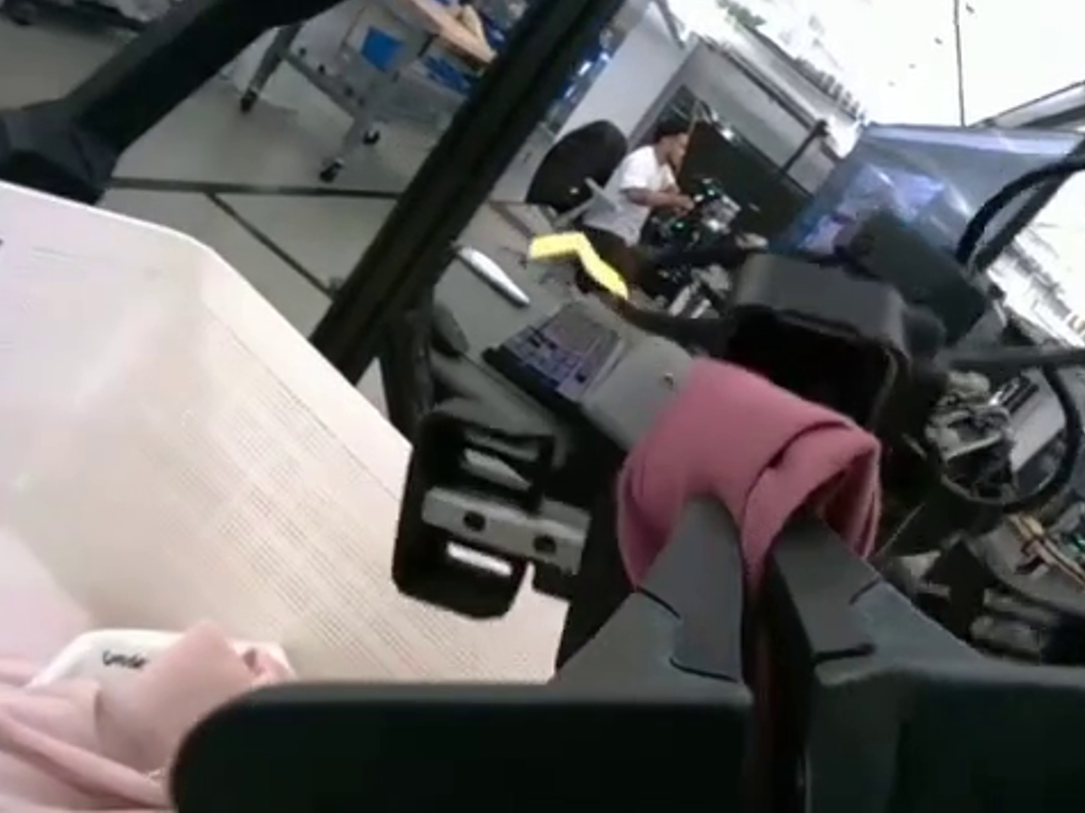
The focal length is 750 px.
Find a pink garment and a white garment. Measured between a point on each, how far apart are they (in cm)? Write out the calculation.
Pink garment: at (745, 445), depth ≈ 10.3 cm
White garment: at (632, 175), depth ≈ 431.9 cm
Difference in the image plane ≈ 134.2 cm
Depth difference = 431.9 - 10.3 = 421.6 cm
Distance = √(difference in the image plane² + depth difference²) = √(134.2² + 421.6²) = 442.4 cm
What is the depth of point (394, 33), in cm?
383.1
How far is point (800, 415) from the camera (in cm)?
10.4
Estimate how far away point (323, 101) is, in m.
4.016
